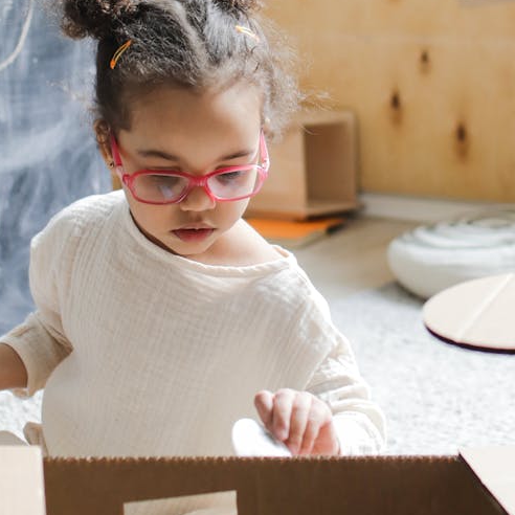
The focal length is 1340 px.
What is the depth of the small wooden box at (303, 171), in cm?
315.0
